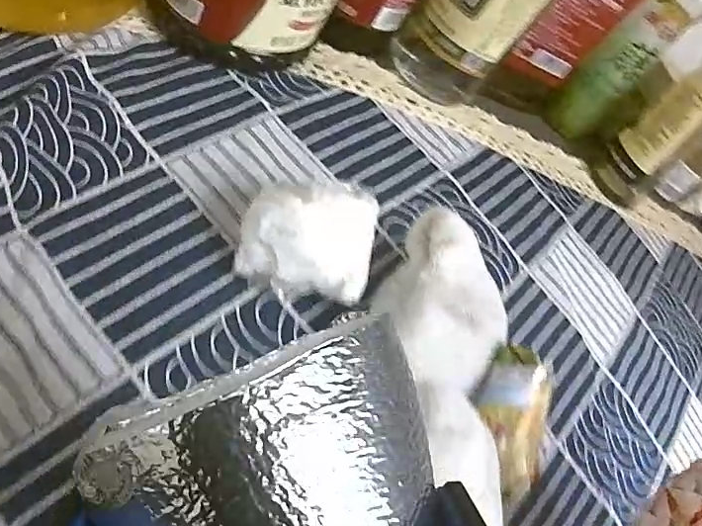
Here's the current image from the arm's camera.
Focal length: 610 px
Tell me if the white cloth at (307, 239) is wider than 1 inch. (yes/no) Yes.
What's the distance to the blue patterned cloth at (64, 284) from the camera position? Approx. 9.0 inches.
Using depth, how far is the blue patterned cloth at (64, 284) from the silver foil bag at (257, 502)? Approx. 6.6 inches.
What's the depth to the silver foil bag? Approx. 3.6 inches.
